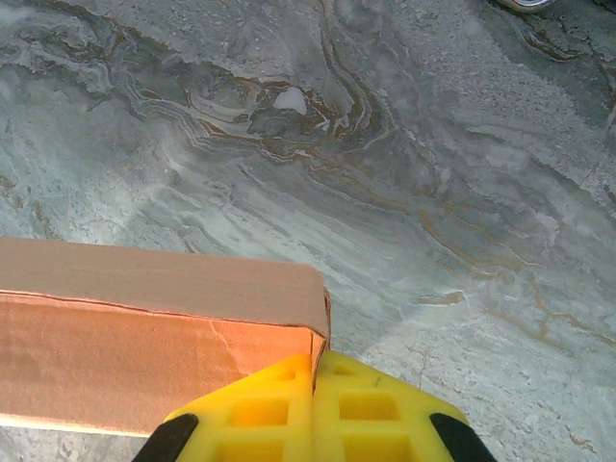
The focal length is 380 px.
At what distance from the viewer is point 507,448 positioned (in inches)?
7.06

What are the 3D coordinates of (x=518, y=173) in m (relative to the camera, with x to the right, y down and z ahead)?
(0.120, -0.033, 0.214)

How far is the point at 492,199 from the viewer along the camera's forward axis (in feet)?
0.694

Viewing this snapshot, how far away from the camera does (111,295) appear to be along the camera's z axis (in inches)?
3.37

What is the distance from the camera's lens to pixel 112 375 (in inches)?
3.75

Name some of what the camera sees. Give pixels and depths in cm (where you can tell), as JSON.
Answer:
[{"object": "table", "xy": [433, 192], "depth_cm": 21.5}, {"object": "paper box", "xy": [144, 338], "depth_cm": 9.6}, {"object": "shiny metal fragment", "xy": [527, 3]}]

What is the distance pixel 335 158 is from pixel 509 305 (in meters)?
0.125

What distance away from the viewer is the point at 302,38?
24.9cm

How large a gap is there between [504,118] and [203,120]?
0.185 m

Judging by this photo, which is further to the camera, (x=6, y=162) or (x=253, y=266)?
(x=6, y=162)

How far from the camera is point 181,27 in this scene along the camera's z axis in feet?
0.849

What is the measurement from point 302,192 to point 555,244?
142 mm

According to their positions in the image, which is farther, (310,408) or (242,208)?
(242,208)

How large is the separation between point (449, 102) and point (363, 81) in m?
0.054

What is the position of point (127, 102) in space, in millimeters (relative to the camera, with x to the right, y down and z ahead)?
(-120, -85, 246)

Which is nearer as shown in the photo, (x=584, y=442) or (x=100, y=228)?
(x=584, y=442)

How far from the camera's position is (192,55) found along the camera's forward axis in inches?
9.93

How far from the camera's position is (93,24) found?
265mm
